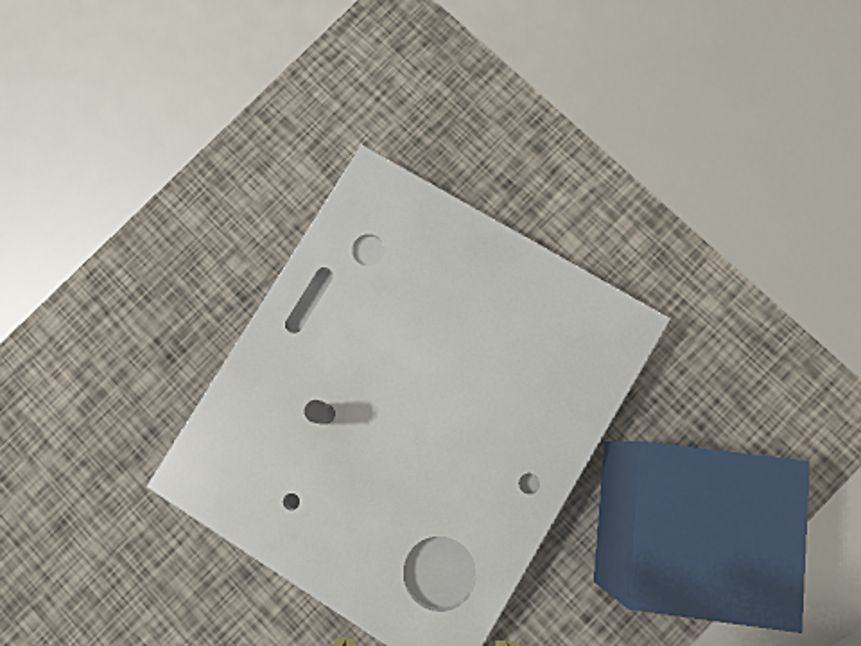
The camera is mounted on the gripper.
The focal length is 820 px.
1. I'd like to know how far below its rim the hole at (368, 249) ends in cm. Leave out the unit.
0.3
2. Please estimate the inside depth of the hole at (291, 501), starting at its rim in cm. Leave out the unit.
0.9
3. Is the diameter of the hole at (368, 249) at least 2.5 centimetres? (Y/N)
N
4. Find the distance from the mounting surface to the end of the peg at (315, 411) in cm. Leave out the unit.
2.4
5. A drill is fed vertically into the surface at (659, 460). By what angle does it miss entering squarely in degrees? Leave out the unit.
0
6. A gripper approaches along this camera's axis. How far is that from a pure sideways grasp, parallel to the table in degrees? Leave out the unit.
82
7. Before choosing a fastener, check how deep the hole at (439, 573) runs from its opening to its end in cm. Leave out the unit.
0.7
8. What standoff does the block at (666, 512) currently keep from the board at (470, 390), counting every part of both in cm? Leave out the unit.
0.5
